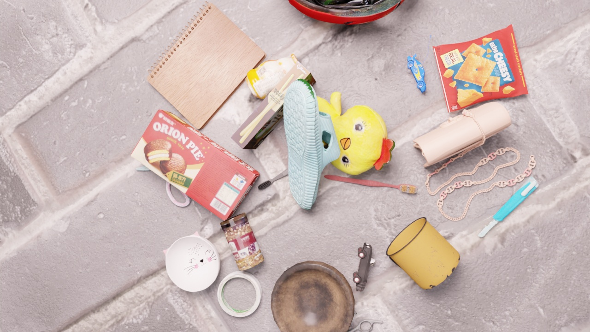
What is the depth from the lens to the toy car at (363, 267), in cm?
83.3
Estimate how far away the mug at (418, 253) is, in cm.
79.6
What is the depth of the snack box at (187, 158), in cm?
85.5
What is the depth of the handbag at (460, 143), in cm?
75.6
